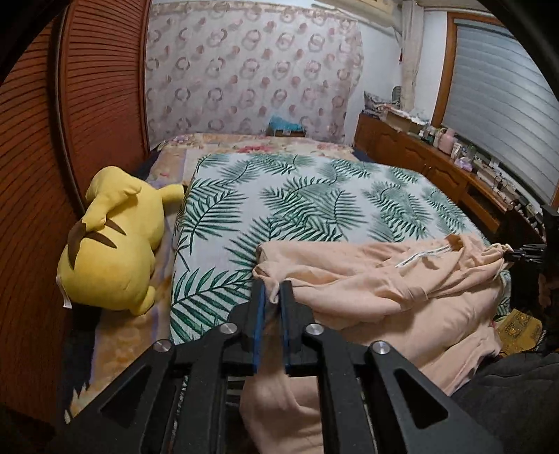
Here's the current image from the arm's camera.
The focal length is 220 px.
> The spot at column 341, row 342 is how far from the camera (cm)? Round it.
Roughly 7 cm.
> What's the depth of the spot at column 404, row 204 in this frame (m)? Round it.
Roughly 0.38 m.
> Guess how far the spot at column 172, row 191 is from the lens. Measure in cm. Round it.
Roughly 60 cm.
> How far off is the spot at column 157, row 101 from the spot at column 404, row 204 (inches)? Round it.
Roughly 81 in.
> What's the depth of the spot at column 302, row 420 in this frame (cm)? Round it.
Roughly 11 cm.
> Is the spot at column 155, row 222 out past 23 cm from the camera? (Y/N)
Y.
